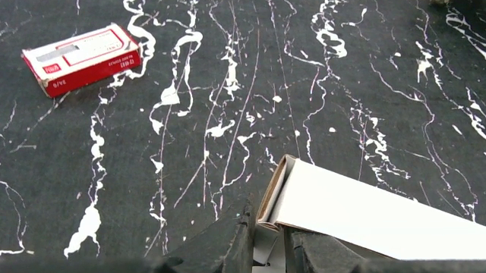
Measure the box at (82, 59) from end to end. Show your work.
Physical size ≈ 7.2 cm
Edge pixels: (34, 74), (137, 44)
Size in the image = √((137 − 34)² + (74 − 44)²) = 107 px
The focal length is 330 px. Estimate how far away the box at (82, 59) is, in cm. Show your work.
Depth = focal length × physical size ÷ size in the image = 330 × 7.2 ÷ 107 = 22.2 cm
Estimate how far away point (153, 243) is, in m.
0.177
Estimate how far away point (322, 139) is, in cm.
23.3
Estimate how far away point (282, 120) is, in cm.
24.1
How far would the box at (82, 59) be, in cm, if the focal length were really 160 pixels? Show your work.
Depth = focal length × physical size ÷ size in the image = 160 × 7.2 ÷ 107 = 10.8 cm
